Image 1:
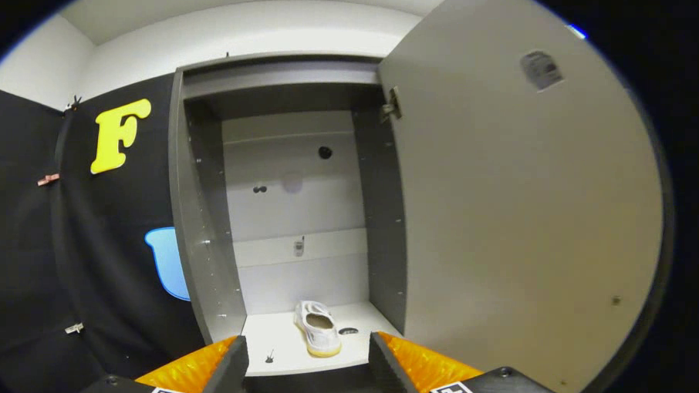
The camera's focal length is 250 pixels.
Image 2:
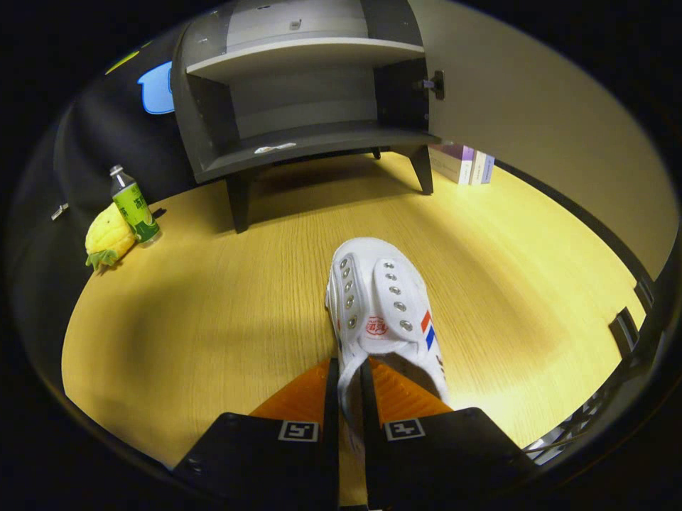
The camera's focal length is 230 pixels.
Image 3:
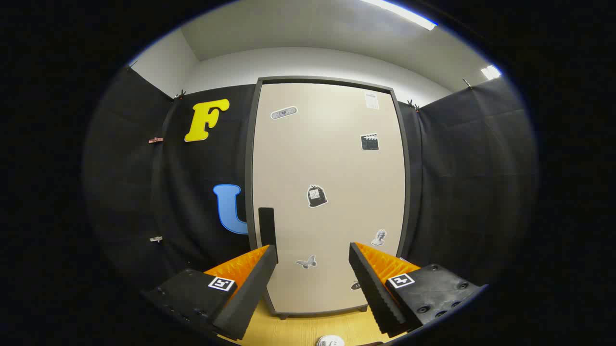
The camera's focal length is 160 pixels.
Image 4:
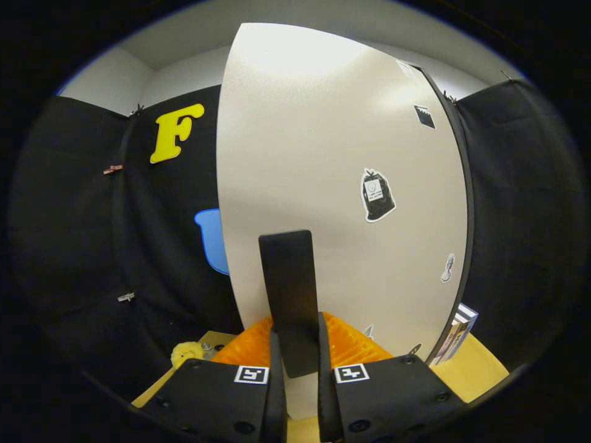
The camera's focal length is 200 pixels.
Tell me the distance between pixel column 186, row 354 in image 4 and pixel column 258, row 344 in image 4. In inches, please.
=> 23.2in
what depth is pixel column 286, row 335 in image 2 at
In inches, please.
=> 8.0in
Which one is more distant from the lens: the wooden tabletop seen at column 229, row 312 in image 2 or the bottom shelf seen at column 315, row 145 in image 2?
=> the bottom shelf
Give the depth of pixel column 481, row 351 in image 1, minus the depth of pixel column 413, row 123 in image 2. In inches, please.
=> -4.7in
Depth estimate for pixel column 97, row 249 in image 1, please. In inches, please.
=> 19.8in
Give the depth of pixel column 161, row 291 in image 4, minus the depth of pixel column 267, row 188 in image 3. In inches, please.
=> 17.0in
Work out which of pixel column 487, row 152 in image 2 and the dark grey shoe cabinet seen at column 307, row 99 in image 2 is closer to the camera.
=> pixel column 487, row 152 in image 2
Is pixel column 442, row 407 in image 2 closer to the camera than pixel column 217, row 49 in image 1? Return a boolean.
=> true
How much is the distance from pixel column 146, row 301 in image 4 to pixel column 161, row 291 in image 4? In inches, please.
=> 5.1in
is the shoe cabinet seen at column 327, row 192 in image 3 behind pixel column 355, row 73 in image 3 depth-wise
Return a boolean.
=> false
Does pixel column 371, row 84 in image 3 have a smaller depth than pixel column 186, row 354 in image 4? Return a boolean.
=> true
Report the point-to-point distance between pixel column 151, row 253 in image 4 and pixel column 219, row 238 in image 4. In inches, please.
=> 14.2in
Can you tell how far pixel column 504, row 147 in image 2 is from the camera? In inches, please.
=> 7.1in
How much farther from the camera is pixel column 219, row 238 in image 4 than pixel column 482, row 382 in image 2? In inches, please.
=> 22.1in
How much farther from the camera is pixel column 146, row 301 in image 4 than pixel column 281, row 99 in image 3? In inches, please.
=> 16.0in
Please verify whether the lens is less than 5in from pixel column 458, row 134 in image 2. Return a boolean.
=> false
